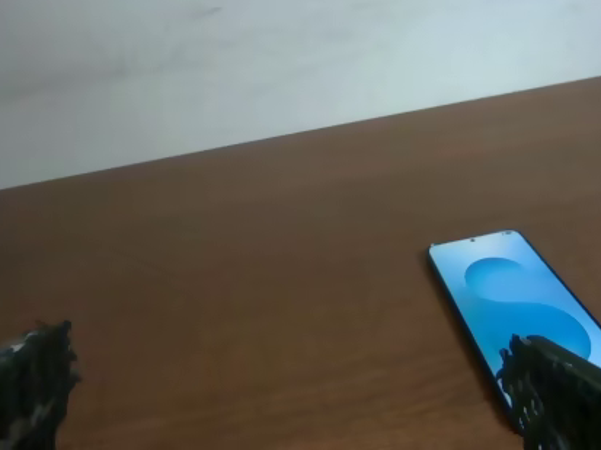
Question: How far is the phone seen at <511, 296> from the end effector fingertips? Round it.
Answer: Approx. 10 inches.

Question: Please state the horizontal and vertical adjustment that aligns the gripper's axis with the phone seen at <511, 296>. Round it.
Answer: 6 inches right and 5 inches down.

